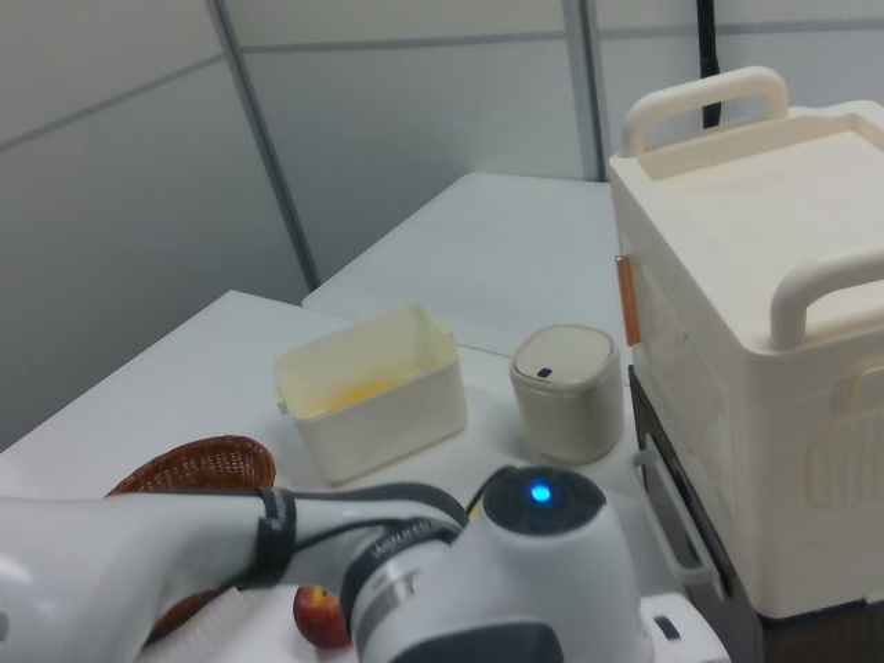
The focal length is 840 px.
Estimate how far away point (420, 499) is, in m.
0.575
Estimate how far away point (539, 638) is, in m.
0.470
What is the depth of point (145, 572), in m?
0.431
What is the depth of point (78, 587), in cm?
39.5
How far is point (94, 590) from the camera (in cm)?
39.9
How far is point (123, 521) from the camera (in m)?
0.444
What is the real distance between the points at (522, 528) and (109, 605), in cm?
21.6
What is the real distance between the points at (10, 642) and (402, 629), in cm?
19.9
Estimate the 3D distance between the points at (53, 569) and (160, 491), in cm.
12.4
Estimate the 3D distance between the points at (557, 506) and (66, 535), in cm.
25.8
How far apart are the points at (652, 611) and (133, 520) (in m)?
0.346
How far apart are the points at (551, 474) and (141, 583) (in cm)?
23.7
